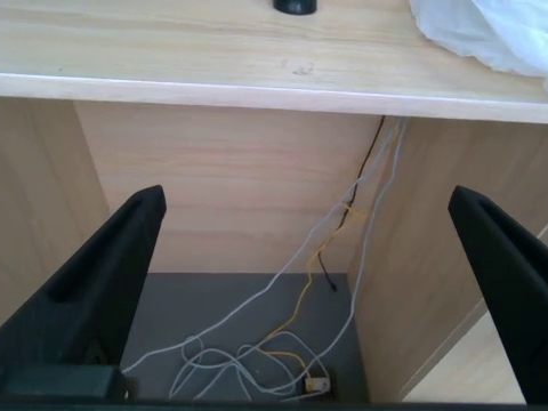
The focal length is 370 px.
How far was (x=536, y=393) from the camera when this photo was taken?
0.283 ft

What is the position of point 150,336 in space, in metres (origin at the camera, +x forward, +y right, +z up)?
(1.126, -0.372, -0.393)

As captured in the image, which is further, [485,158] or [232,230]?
[232,230]

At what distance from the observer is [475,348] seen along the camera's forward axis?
667mm

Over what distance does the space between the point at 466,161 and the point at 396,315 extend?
0.431 m

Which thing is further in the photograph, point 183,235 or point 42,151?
point 183,235

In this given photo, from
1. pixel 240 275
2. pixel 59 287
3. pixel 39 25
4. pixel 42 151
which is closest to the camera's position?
pixel 59 287

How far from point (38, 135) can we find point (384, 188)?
0.778 meters

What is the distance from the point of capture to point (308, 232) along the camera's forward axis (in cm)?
115.1

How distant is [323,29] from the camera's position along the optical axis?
39.9cm

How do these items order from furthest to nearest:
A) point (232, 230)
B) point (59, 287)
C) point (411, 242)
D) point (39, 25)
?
point (232, 230)
point (411, 242)
point (39, 25)
point (59, 287)

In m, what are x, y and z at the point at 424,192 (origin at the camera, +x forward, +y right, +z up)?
(0.771, 0.310, 0.026)

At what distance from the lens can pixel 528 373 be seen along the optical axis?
89 mm

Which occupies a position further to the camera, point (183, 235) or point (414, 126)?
point (183, 235)

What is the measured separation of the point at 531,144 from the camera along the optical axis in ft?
1.607

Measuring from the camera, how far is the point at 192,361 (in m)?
1.084

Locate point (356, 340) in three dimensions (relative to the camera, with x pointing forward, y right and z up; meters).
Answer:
(1.156, 0.257, -0.422)

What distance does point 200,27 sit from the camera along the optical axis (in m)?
0.372

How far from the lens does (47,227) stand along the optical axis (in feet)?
2.474

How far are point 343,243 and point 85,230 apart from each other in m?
0.731

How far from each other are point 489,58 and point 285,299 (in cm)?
99.1

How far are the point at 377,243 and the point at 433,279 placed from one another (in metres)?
0.292

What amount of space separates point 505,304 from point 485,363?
771 millimetres
